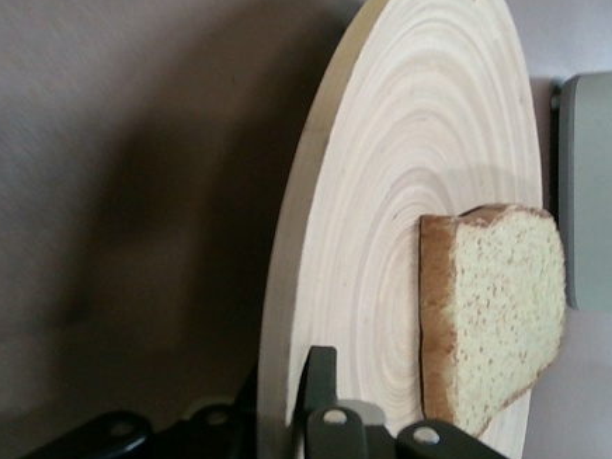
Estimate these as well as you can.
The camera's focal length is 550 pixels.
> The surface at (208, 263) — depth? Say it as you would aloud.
Seven inches.
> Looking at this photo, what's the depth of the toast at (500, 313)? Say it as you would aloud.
Eleven inches.
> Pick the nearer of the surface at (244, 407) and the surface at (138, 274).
The surface at (244, 407).
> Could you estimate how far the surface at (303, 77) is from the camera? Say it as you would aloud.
Eight inches.
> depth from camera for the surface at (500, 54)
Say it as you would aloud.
Eleven inches.
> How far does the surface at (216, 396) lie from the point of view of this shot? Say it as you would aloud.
Seven inches.
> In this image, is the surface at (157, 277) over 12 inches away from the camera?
No.
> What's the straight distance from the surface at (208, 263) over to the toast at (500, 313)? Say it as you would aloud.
Seven inches.
